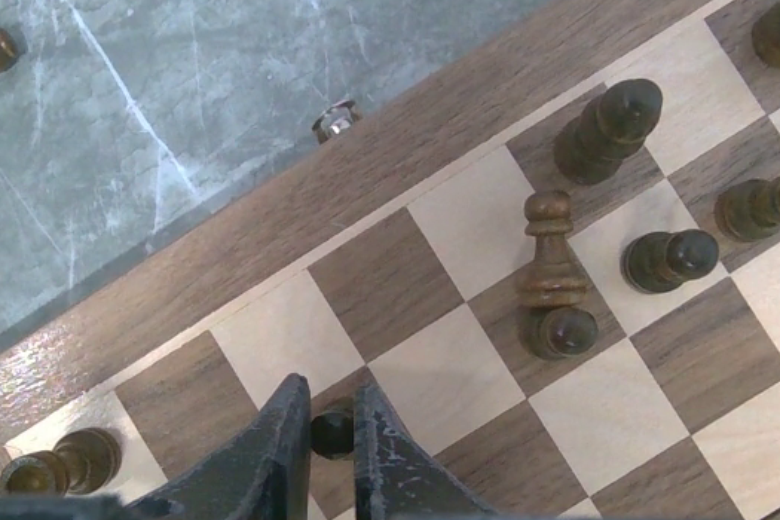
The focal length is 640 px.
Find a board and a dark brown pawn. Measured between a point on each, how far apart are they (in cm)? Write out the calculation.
Board: pixel (774, 403), depth ~ 16.4 cm
Dark brown pawn: pixel (761, 205), depth ~ 15.1 cm
Gap in the image plane ~ 5.0 cm
Depth gap = 16.4 - 15.1 = 1.3 cm
Distance = sqrt(gap in the image plane**2 + depth gap**2) = sqrt(5.0**2 + 1.3**2) = 5.2 cm
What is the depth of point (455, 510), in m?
0.077
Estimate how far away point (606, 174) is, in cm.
16.2
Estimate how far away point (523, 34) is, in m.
0.169
